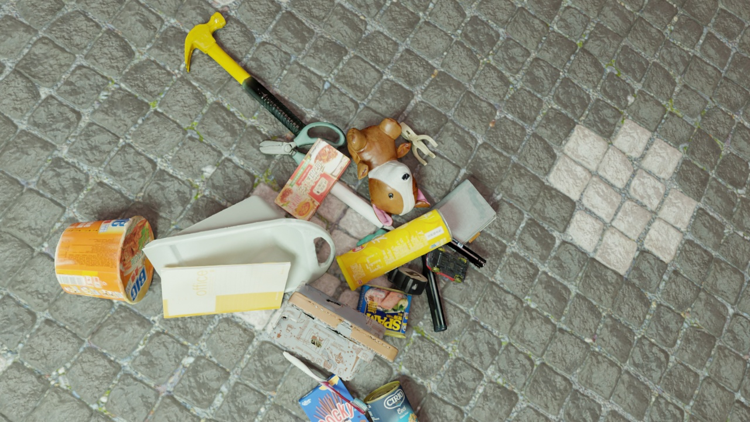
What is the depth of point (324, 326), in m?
0.838
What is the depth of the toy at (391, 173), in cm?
104.6
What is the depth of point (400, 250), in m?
0.968
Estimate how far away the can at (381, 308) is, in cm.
101.9
